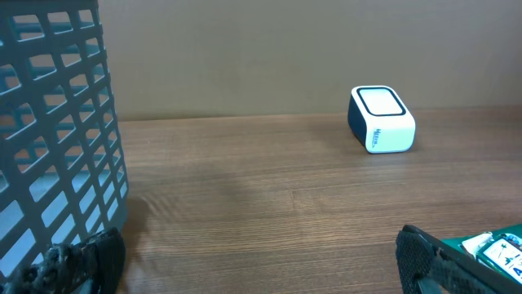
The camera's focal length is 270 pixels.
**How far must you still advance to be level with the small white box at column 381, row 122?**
About 351mm.

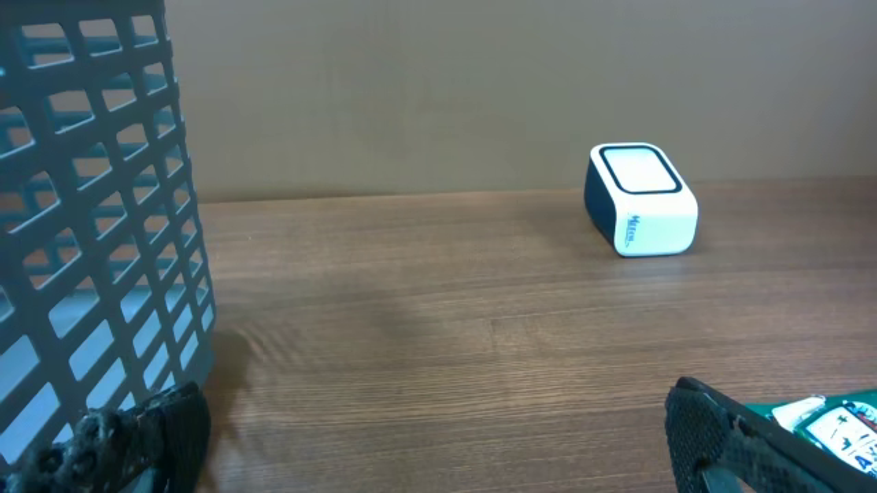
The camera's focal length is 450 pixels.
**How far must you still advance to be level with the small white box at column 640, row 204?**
About 351mm.

